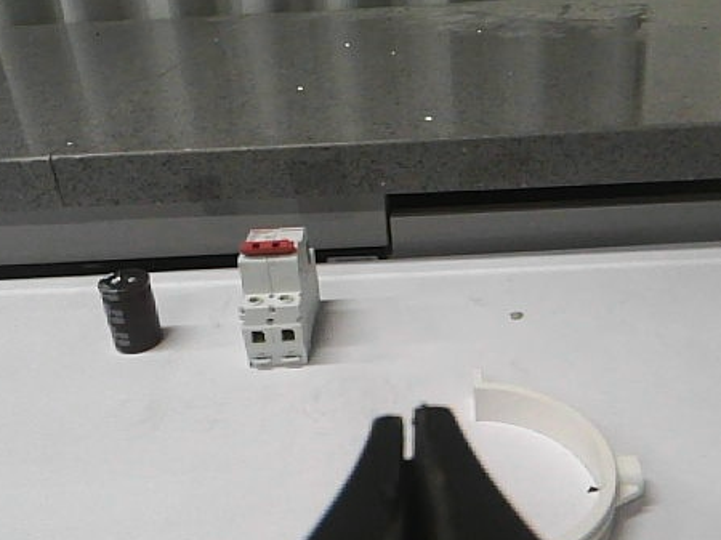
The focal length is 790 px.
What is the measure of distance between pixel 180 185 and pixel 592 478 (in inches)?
13.48

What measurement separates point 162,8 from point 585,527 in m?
0.98

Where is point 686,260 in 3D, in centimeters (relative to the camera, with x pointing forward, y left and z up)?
(55.2, -23.2, 0.7)

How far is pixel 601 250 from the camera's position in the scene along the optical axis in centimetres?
57.6

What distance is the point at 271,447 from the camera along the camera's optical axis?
16.27 inches

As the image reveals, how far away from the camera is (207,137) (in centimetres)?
58.1

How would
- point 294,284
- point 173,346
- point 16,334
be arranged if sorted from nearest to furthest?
point 294,284 < point 173,346 < point 16,334

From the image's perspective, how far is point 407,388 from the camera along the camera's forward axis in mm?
449

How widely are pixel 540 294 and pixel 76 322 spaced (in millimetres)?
316

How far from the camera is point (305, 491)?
38.3 centimetres

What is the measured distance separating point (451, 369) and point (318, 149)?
184 millimetres

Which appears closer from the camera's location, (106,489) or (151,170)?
(106,489)

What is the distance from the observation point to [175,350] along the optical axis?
509mm

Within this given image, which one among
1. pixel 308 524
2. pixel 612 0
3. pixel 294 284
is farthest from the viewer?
pixel 612 0

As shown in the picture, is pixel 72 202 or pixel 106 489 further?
pixel 72 202

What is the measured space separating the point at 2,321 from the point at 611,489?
0.42 metres

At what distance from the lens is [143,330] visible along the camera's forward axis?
0.51 m

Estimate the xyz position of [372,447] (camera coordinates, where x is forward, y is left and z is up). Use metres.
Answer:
(0.102, -0.002, -0.023)

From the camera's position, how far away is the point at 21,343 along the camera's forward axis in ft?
1.75

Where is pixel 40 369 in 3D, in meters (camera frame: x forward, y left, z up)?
(0.504, 0.197, -0.061)

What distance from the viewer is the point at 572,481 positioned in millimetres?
369

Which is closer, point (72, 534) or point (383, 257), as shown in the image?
point (72, 534)

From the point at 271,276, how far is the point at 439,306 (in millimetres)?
121
